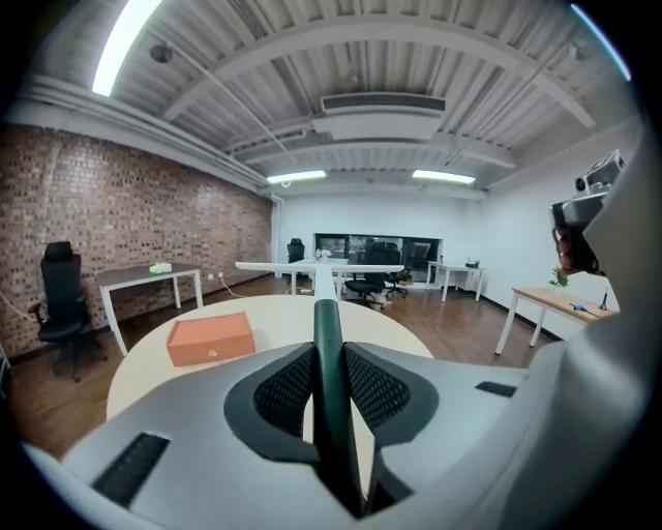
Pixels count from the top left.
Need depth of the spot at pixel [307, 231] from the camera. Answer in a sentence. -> The camera is separated from the spot at pixel [307, 231] by 14.5 feet.
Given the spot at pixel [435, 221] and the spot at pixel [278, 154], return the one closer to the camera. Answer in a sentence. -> Measured from the camera, the closer of the spot at pixel [435, 221] and the spot at pixel [278, 154] is the spot at pixel [278, 154].
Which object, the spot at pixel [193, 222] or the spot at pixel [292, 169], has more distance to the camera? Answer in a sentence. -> Between the spot at pixel [193, 222] and the spot at pixel [292, 169], the one lying at greater depth is the spot at pixel [292, 169].
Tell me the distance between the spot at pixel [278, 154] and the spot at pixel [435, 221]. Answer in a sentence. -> The actual distance between the spot at pixel [278, 154] and the spot at pixel [435, 221] is close to 13.4 feet.
